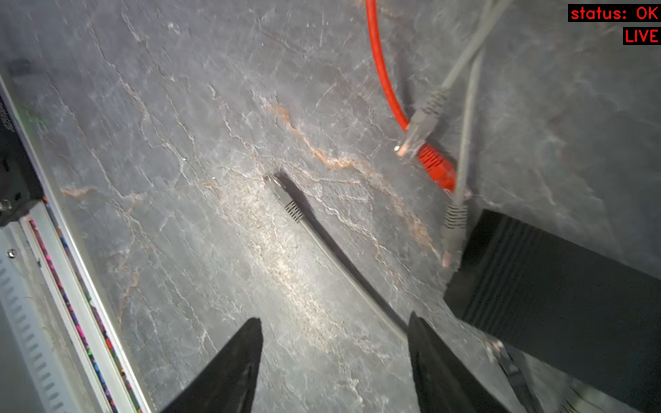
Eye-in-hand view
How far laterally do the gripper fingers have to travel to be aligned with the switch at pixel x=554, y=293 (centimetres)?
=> right: 13.0
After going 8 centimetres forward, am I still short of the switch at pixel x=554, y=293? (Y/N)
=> N
